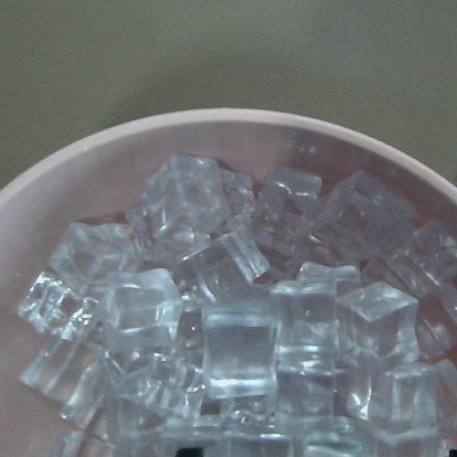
What's the ice at (238, 327)'s width? I need it in centimeters. Digits only.
Answer:
2.2
How far away does the ice at (238, 327) sit from the point where this was shot? I need it in centimeters. Digits only.
Answer:
16.2
